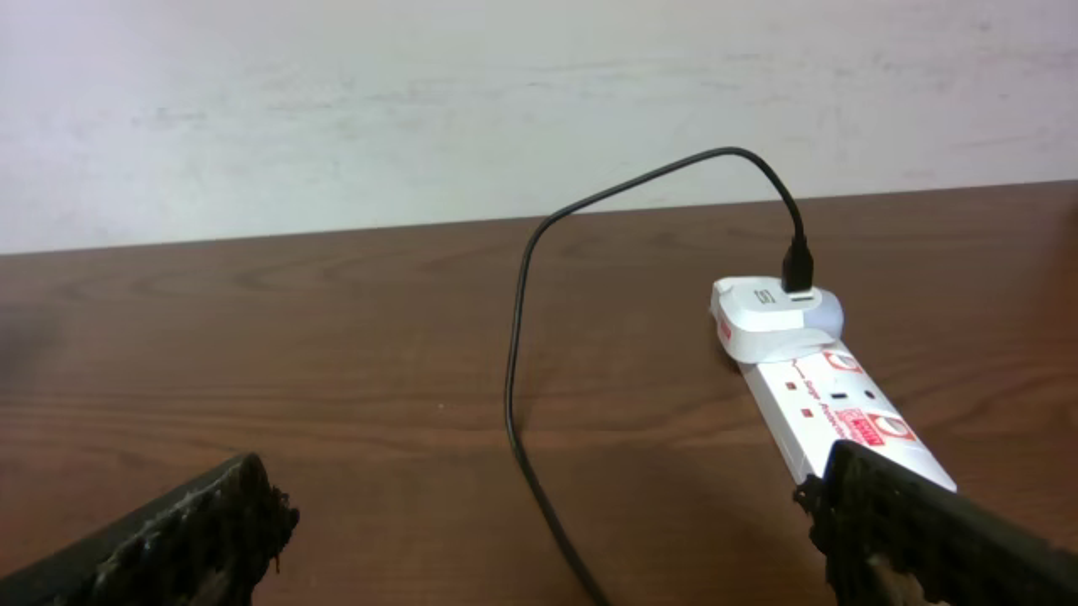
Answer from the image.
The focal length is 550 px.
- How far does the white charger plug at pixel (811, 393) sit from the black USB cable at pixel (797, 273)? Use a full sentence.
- The black USB cable at pixel (797, 273) and the white charger plug at pixel (811, 393) sit about 7.3 centimeters from each other.
